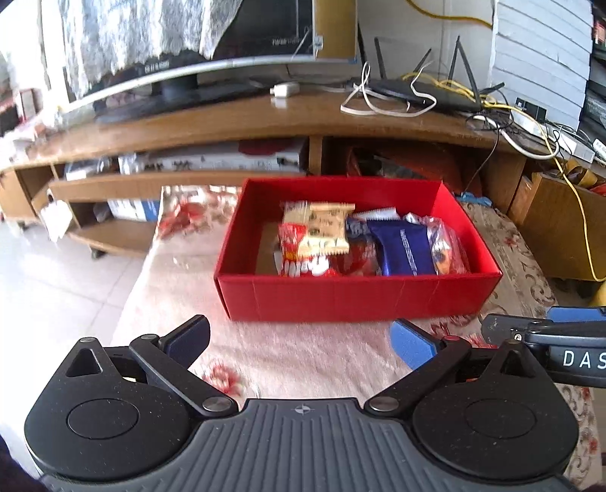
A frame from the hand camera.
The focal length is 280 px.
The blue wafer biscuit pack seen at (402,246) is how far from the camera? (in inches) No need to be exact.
about 11 in

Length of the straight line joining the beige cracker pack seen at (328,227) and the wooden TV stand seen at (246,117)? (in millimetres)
about 249 mm

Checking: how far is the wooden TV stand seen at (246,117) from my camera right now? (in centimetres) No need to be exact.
about 41 cm

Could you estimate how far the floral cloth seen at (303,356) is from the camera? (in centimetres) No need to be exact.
about 26 cm

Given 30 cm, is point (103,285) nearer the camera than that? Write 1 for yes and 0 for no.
0

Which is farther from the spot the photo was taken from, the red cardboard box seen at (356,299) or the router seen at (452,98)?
the router

